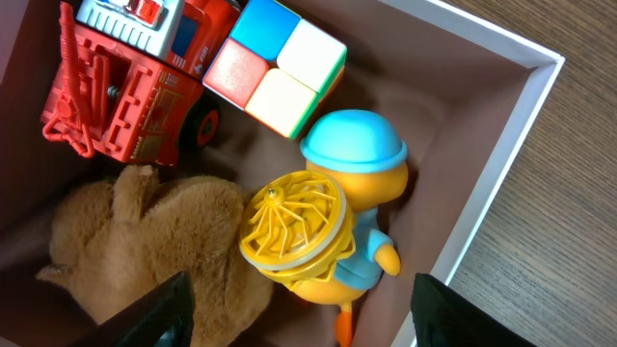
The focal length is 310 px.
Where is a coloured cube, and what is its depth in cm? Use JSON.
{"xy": [281, 105], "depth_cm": 14.6}
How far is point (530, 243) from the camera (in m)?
0.190
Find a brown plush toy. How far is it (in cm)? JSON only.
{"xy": [140, 229], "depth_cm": 13.4}
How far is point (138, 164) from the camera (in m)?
0.154
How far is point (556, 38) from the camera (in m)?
0.181
